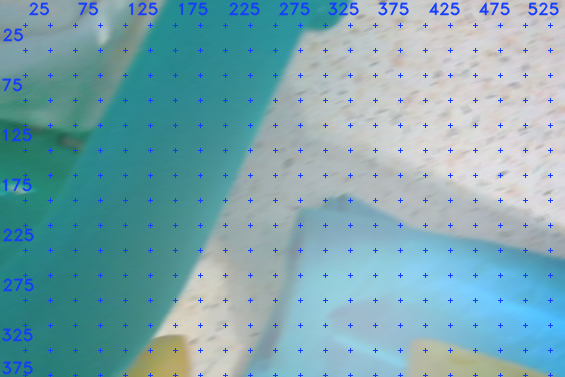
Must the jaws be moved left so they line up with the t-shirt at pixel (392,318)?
No.

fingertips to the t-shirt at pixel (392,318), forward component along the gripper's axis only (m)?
0.021

